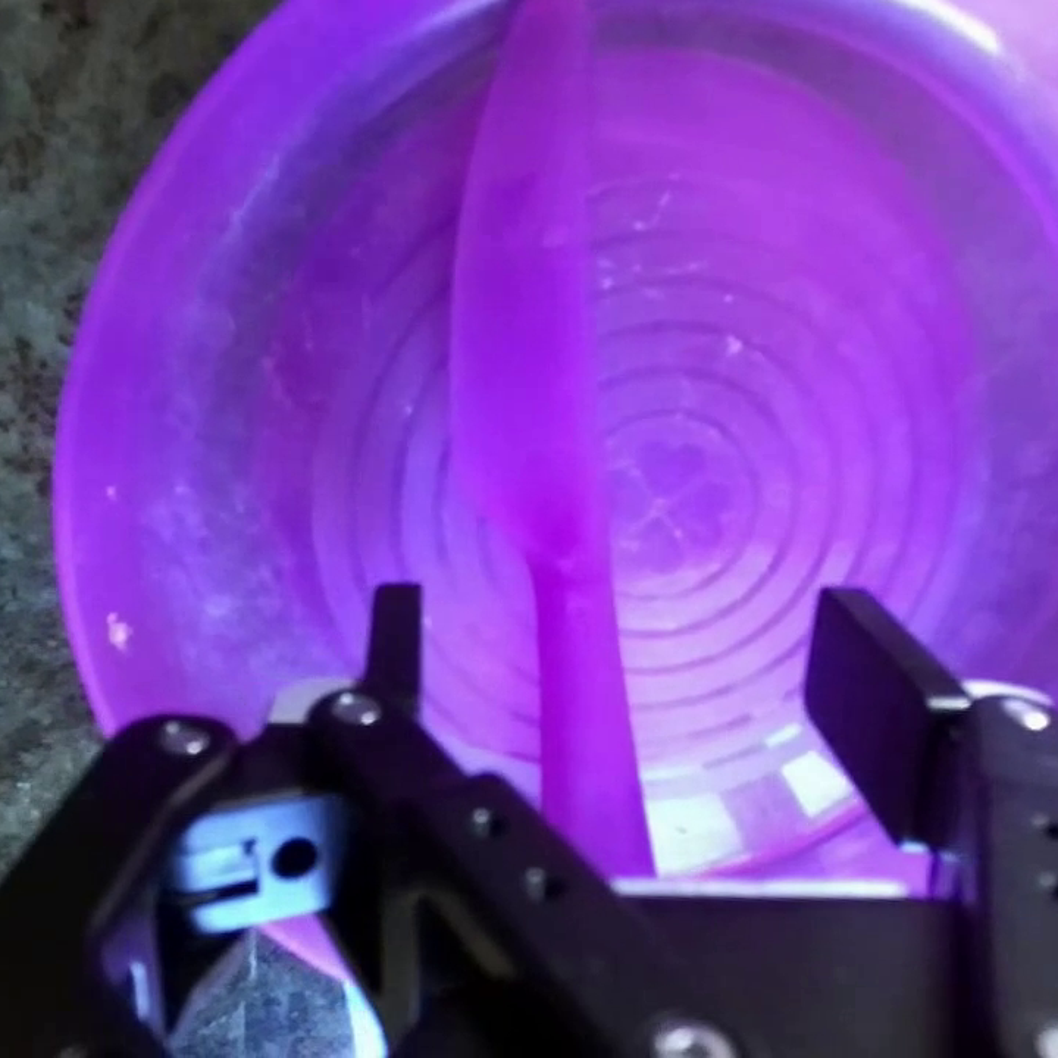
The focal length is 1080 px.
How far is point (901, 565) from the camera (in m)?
0.185
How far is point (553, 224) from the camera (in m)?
0.157
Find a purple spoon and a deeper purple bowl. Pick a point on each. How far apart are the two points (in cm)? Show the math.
Purple spoon: pixel (529, 453), depth ≈ 16.2 cm
Deeper purple bowl: pixel (941, 291), depth ≈ 17.1 cm
Offset in the image plane ≈ 7.1 cm
Depth offset = 17.1 - 16.2 = 0.9 cm
Total distance = sqrt(offset in the image plane^2 + depth offset^2) = sqrt(7.1^2 + 0.9^2) = 7.2 cm
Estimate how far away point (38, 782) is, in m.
0.239
